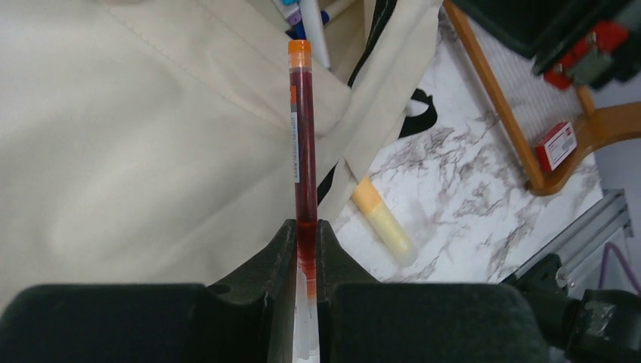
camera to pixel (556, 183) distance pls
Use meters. It's 0.411m away.
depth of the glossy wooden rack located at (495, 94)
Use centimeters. Approximately 38.5cm.
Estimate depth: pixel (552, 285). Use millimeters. I'd say 457mm.
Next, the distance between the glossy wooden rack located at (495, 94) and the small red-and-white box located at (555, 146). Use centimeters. About 12.0cm.
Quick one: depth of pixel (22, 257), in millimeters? It's roughly 154mm from the lens.
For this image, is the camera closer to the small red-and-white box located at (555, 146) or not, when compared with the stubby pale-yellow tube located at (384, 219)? No
